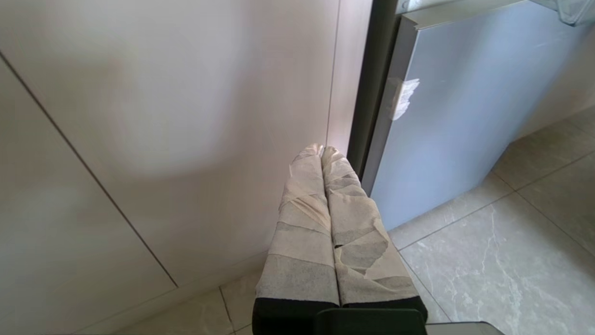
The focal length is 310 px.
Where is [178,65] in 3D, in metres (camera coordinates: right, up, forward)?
(-0.177, 0.150, 0.468)

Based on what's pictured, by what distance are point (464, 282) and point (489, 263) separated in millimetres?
125

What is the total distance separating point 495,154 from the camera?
1102 mm

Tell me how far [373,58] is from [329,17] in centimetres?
15.5

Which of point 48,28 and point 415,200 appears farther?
point 415,200

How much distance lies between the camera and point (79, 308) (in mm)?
800

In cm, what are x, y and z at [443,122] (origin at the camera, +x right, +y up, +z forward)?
(34.8, 10.8, 78.0)

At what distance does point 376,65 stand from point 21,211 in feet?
2.277

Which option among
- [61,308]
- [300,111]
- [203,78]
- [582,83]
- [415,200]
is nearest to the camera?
[203,78]

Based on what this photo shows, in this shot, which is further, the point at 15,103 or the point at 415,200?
the point at 415,200

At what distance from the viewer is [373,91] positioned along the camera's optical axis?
691mm

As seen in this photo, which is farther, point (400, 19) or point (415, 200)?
point (415, 200)

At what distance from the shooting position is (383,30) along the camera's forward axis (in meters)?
0.595

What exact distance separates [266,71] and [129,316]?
0.841 meters

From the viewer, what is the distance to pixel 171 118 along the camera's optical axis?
20.73 inches

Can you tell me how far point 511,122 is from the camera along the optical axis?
970 mm

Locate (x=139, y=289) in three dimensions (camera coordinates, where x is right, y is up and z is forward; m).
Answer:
(-0.437, -0.335, 0.861)

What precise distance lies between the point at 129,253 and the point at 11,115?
417mm

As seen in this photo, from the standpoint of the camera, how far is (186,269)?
89.4cm

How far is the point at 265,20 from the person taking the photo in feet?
1.575

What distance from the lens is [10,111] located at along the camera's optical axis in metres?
0.408

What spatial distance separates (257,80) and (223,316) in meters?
0.741

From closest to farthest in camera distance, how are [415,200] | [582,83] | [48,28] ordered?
[48,28] < [415,200] < [582,83]
